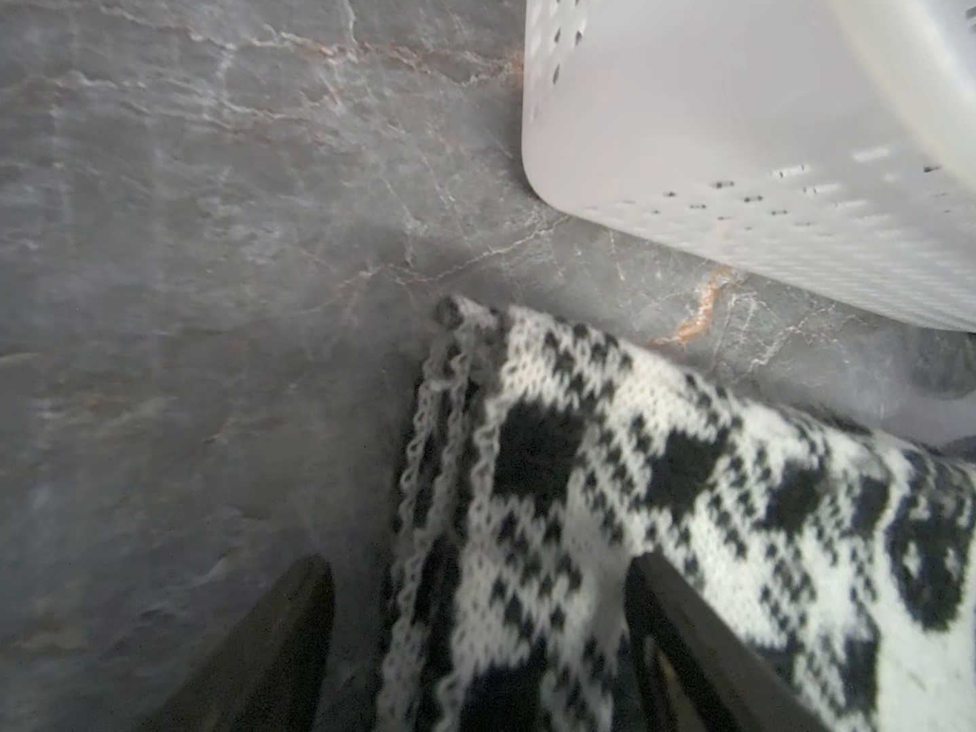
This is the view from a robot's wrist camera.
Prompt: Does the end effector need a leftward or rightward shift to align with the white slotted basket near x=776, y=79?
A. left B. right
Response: B

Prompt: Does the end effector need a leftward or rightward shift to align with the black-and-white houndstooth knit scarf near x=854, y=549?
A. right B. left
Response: A

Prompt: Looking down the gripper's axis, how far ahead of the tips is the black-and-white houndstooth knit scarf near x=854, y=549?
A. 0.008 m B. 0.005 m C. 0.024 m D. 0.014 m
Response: C

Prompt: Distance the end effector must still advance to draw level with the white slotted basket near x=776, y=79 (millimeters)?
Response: 11 mm

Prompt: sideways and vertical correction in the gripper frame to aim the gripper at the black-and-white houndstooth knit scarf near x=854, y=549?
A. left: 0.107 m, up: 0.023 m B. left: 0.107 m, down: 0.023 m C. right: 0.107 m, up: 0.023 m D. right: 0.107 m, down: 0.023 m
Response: D

